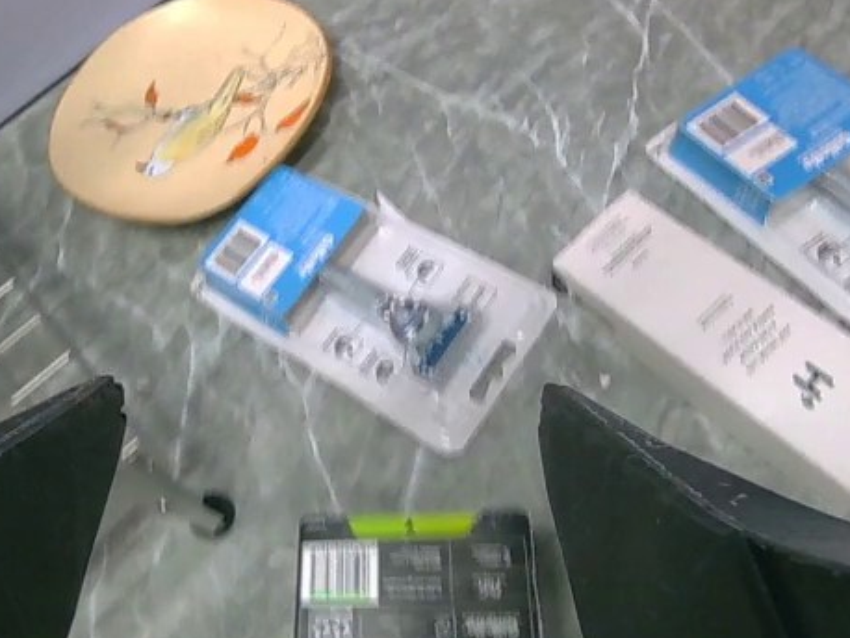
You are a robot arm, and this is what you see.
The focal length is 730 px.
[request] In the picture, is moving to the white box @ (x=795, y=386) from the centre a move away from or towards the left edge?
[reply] Away from
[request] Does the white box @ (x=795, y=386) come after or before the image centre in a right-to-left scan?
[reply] Before
